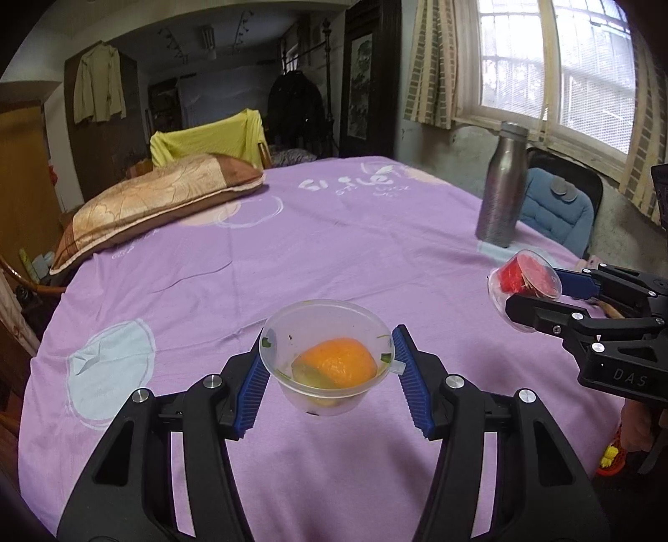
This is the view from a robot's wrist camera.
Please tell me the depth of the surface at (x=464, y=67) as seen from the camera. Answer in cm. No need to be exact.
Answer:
101 cm
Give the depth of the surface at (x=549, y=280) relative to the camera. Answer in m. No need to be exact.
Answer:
0.13 m
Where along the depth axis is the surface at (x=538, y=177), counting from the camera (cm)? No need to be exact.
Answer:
80 cm
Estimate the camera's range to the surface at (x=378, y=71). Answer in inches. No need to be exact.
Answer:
55 in
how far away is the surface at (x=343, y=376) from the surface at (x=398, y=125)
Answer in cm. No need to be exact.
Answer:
202 cm
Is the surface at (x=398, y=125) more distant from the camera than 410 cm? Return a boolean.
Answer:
false
